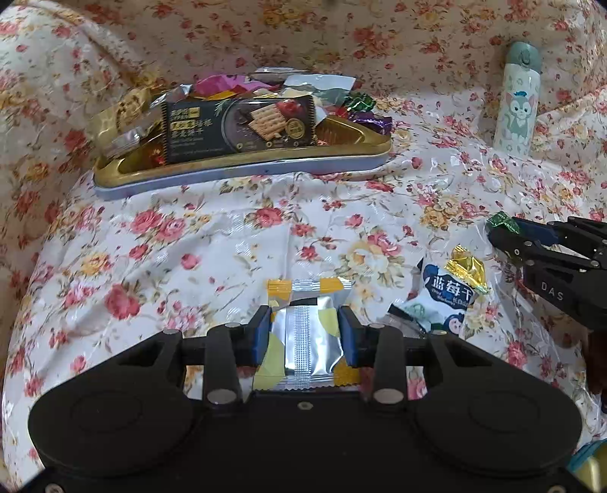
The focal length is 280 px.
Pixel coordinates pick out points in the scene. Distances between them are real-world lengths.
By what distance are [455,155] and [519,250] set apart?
0.161 meters

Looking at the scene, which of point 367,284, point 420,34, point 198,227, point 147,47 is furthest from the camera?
point 420,34

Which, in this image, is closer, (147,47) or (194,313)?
(194,313)

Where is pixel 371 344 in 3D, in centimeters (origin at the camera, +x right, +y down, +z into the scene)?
(2.4, 3.5, 9.8)

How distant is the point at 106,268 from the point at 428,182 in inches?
11.80

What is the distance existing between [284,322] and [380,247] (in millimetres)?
101

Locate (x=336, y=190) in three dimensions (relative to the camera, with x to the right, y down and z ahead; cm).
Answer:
(2.6, -4.9, 24.2)

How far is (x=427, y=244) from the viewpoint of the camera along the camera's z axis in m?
0.213

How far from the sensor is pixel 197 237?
7.95 inches

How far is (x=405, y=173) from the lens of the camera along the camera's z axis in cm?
26.6

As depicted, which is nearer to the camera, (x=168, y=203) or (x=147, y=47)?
(x=168, y=203)

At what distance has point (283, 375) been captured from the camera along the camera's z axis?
12.6cm

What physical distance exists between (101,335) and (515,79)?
0.557 metres

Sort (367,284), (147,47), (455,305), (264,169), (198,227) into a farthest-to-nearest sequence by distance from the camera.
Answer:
(147,47), (264,169), (198,227), (367,284), (455,305)

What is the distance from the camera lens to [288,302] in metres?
0.155

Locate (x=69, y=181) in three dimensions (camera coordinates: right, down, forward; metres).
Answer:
(-0.266, -0.074, 0.229)

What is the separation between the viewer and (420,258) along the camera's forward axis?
0.204 metres

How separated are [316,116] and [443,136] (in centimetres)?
20.6

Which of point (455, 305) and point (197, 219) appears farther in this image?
point (197, 219)

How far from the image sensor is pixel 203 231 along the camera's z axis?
0.674 ft

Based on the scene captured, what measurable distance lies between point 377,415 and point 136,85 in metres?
0.428

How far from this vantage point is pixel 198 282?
0.180m

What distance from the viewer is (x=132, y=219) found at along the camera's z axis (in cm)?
21.3
